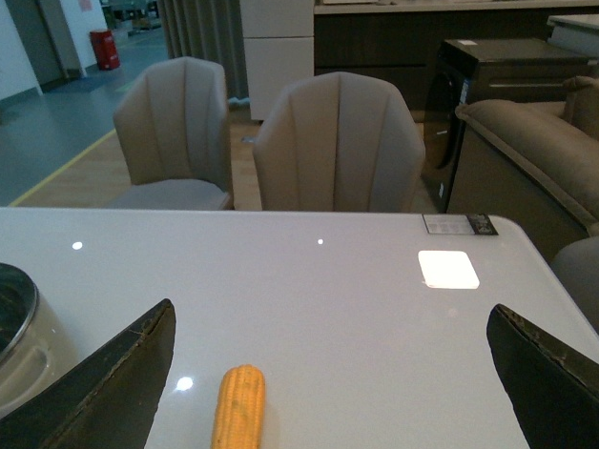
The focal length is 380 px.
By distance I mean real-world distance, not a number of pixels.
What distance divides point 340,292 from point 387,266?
0.113m

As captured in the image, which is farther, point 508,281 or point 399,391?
point 508,281

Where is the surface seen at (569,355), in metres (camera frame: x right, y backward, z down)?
(0.056, -0.078, 0.027)

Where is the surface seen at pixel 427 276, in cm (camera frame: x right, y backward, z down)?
(22.3, -65.8, 9.1)

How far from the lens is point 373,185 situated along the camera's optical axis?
3.416 feet

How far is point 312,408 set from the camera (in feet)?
1.450

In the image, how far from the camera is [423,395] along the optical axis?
18.22 inches

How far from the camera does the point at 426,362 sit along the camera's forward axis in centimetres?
50.5

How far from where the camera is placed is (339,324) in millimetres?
566

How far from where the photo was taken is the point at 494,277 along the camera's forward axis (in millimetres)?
654

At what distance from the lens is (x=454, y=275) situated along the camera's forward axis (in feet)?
2.172

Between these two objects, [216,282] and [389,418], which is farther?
[216,282]

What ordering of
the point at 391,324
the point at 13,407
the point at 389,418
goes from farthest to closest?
the point at 391,324, the point at 389,418, the point at 13,407

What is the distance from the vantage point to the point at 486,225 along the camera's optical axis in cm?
79.2

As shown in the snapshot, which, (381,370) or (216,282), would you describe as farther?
(216,282)

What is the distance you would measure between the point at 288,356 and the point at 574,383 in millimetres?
469

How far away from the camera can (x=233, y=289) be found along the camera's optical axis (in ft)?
2.092

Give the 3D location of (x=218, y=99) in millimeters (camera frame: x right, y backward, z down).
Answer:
(-255, -1207, -396)

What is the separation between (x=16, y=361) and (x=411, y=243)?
63.3 centimetres

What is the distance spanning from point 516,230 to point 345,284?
40.5 centimetres

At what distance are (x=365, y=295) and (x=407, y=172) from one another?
17.10 inches

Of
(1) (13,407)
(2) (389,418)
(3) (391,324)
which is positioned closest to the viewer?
(1) (13,407)

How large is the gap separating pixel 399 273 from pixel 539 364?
23.81 inches
